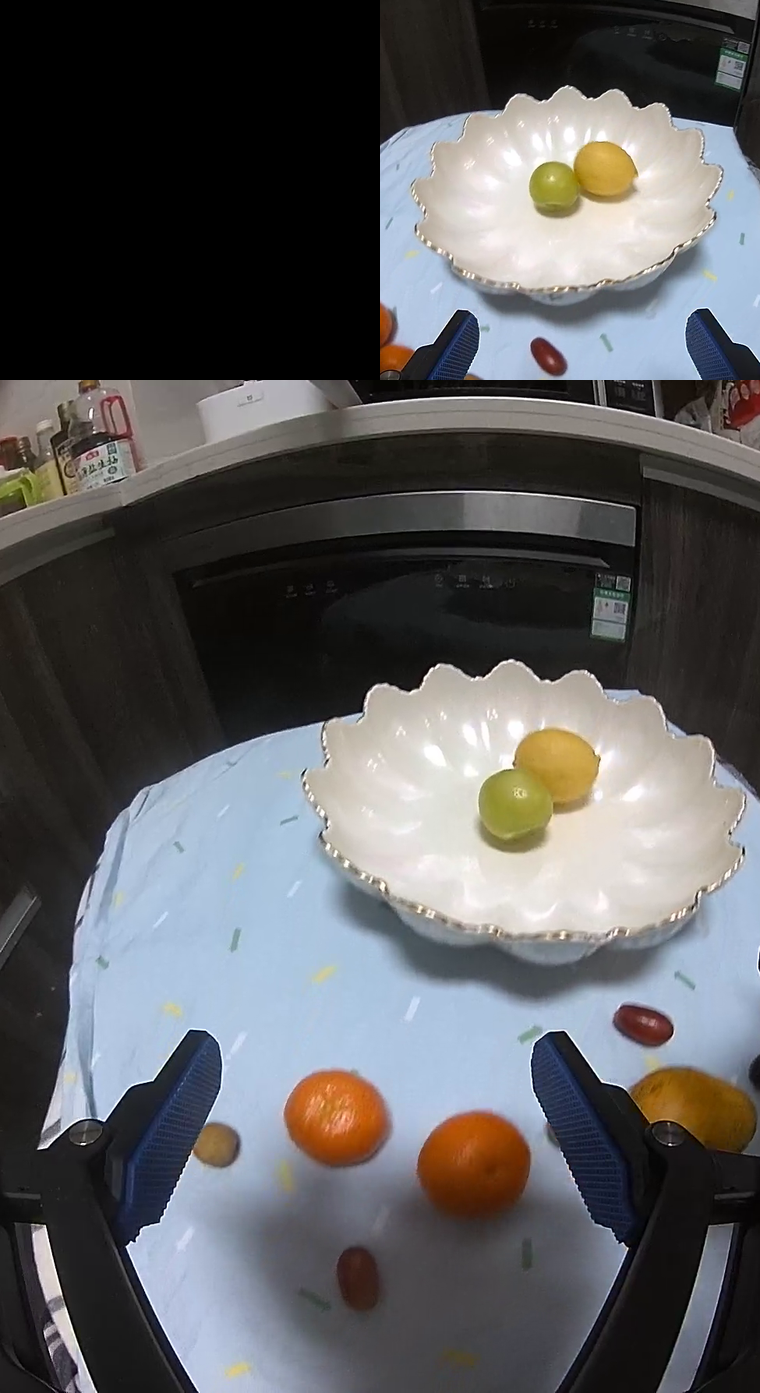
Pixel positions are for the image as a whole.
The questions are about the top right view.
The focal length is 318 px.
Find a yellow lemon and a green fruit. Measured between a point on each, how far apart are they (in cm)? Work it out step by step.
Yellow lemon: at (605, 169), depth ≈ 28.8 cm
Green fruit: at (554, 185), depth ≈ 28.8 cm
Difference across the image ≈ 4.9 cm
Depth difference = 28.8 - 28.8 = 0.0 cm
Distance = √(difference across the image² + depth difference²) = √(4.9² + 0.0²) = 4.9 cm
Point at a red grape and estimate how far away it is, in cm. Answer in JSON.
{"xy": [549, 355], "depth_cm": 21.3}
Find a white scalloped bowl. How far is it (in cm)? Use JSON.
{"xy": [494, 227], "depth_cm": 30.3}
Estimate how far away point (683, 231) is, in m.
0.255
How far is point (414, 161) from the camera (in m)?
0.394
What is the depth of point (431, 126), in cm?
45.5
